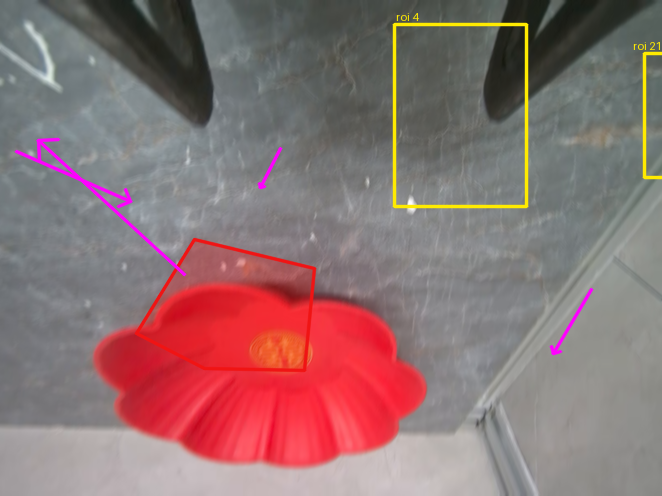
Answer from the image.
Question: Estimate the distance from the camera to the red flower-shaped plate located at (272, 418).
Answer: 305 millimeters

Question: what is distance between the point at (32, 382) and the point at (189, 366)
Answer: 186 millimeters

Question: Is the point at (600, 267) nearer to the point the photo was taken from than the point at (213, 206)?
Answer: no

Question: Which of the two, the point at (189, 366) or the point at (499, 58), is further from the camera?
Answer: the point at (189, 366)

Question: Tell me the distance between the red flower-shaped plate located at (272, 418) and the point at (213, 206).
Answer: 234 millimeters

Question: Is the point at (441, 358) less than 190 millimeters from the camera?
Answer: no

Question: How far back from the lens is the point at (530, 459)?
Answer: 339 millimeters

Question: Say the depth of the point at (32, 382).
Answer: 307 millimeters

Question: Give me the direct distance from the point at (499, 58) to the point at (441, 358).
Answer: 263 millimeters

